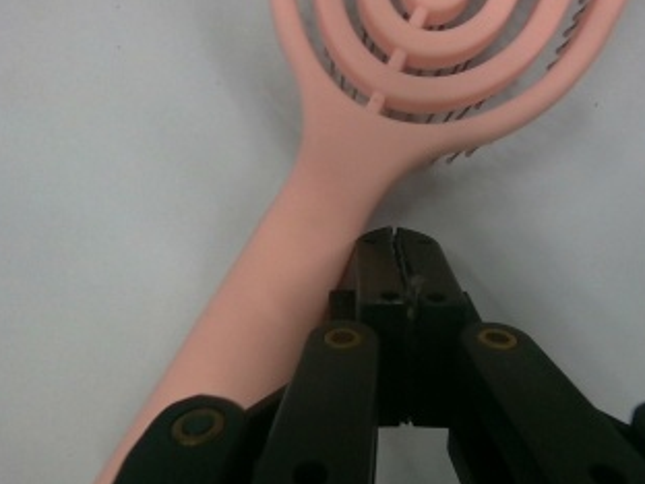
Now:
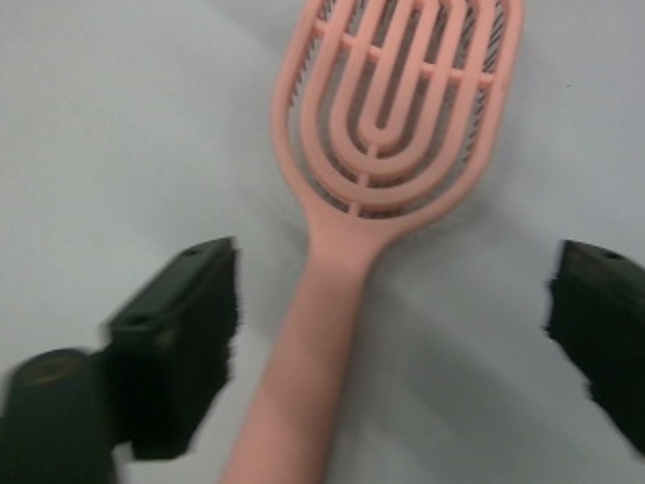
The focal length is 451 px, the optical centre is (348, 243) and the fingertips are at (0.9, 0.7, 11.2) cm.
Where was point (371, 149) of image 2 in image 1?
[416, 15]
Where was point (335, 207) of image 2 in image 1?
[347, 94]
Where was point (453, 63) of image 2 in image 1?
out of view
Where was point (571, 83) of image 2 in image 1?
out of view
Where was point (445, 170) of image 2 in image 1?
[523, 63]
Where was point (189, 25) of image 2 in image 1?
out of view
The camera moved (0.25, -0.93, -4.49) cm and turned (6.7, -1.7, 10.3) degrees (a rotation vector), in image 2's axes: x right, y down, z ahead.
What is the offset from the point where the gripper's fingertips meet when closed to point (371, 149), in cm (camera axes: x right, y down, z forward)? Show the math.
Match in image 1: (416, 15)
Lens distortion: small
Without the rotation = (416, 15) rotated by (-6.7, 1.7, -10.3) degrees = (390, 68)
Shift in y = 68 - 149 = -81 px
Pixels from centre = 68 - 243 = -175 px
Depth = (focal length × move down - pixels from centre × move ahead) / shift = (451 × (-0.93) - (-175) × (-4.49)) / (-81) = (-419.43 - 785.75) / (-81) = -1205.18 / (-81) = 14.9 cm
Right of the camera = (x - centre x) × depth / focal length = (371 - 348) × 14.9 / 451 = 0.8 cm
Down from the camera = (y - centre y) × depth / focal length = (149 - 243) × 14.9 / 451 = -3.1 cm
From the fingertips = (right, down, depth) - fingertips = (0.8, -3.1, 14.9) - (0.9, 0.7, 11.2) = (-0.1, -3.8, 3.7) cm
Would the fingertips close on that exact spot? no
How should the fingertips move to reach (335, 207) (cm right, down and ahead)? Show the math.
Match in image 1: (347, 94)
Lens distortion: small
Without the rotation = (347, 94) rotated by (-6.7, 1.7, -10.3) degrees = (339, 152)
Shift in y = 152 - 207 = -55 px
Pixels from centre = 152 - 243 = -91 px
Depth = (focal length × move down - pixels from centre × move ahead) / shift = (451 × (-0.93) - (-91) × (-4.49)) / (-55) = (-419.43 - 408.59) / (-55) = -828.02 / (-55) = 15.1 cm
Right of the camera = (x - centre x) × depth / focal length = (335 - 348) × 15.1 / 451 = -0.4 cm
Down from the camera = (y - centre y) × depth / focal length = (207 - 243) × 15.1 / 451 = -1.2 cm
From the fingertips = (right, down, depth) - fingertips = (-0.4, -1.2, 15.1) - (0.9, 0.7, 11.2) = (-1.3, -1.9, 3.9) cm
Would the fingertips close on that exact spot? no
